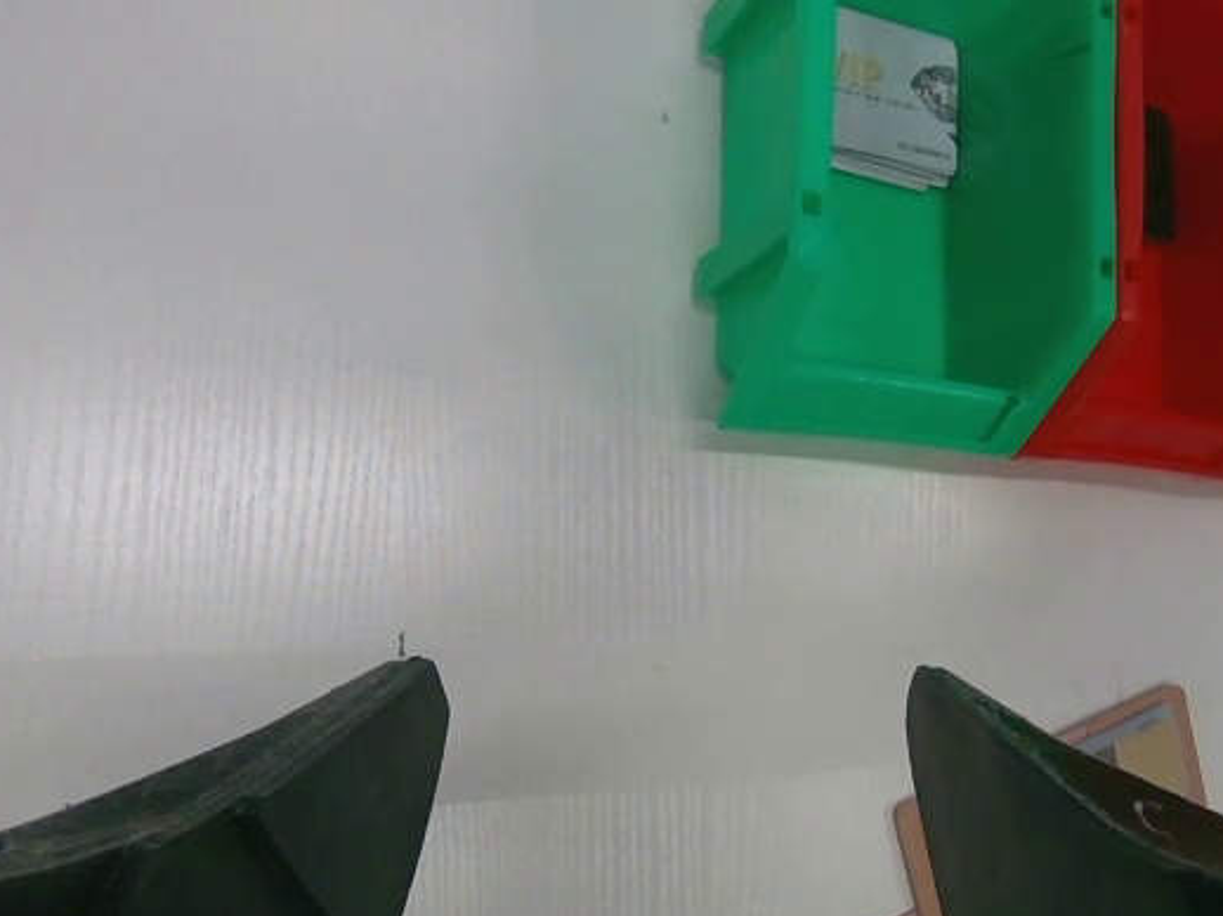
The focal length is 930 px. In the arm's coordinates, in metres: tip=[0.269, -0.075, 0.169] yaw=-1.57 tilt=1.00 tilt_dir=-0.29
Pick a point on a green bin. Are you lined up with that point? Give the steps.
Green bin: at (886, 312)
Going straight down, the gripper lands at: (491, 646)
Gap right in the image: about 0.147 m
Gap up in the image: about 0.127 m
Image right, in the arm's axes = (cos(yaw), sin(yaw)) = (cos(-1.57), sin(-1.57)) = (0.001, -1.000)
Image up, in the arm's axes = (-sin(yaw), cos(yaw)) = (1.000, 0.001)
Move = gap right * image right + gap up * image up = 0.147 * (0.001, -1.000) + 0.127 * (1.000, 0.001) = (0.127, -0.147) m
Target = tip + move = (0.269, -0.075) + (0.127, -0.147) = (0.396, -0.222) m
Length of the move = sqrt(0.127^2 + (-0.147)^2) = 0.194 m
Lined up (within 0.02 m)? 0.194 >= 0.02, so no
